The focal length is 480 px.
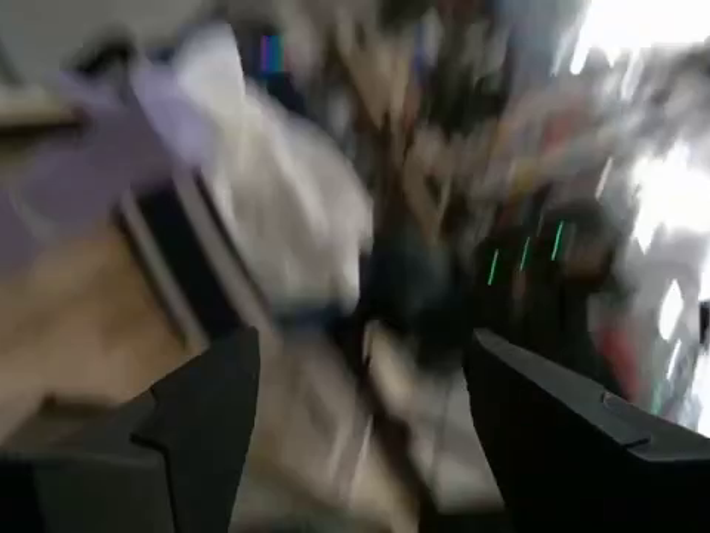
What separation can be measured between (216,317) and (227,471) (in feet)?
1.211

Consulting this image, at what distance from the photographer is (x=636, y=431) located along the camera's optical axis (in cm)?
6.5

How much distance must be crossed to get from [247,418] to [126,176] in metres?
0.247

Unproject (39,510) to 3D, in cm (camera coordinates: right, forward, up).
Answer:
(-2.4, 3.5, -1.9)

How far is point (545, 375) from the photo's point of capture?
0.083 meters

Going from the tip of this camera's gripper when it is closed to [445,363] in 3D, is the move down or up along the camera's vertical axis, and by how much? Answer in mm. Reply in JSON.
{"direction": "down", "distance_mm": 119}

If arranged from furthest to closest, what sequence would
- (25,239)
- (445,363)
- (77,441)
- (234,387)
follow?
(445,363) → (25,239) → (234,387) → (77,441)

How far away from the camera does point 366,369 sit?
0.704 meters

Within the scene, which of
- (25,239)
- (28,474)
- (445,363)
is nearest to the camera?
(28,474)

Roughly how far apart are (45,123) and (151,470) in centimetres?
48.6

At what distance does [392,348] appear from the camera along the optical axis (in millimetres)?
710

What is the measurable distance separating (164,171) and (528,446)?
0.269 m

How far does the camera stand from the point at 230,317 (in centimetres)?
43.1

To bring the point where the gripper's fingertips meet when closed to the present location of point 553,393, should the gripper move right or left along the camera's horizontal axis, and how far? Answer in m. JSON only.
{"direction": "right", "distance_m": 0.028}

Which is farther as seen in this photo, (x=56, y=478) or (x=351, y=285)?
(x=351, y=285)

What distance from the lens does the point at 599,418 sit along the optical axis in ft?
0.222

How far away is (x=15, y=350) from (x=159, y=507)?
355 mm

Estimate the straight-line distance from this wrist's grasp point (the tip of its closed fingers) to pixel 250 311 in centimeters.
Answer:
33.6

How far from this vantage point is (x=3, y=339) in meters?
0.324

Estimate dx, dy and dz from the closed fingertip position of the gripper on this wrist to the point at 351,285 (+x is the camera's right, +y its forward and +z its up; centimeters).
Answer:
(-0.8, 44.1, -0.1)

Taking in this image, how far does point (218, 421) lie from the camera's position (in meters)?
0.075

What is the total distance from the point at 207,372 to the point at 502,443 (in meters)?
0.054

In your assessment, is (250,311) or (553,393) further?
(250,311)

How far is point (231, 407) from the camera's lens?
0.267ft

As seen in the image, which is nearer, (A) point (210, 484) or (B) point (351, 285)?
(A) point (210, 484)

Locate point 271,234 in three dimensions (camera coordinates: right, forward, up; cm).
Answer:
(-7.9, 44.8, 3.0)

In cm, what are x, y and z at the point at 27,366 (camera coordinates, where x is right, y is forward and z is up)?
(-24.0, 33.3, -7.3)
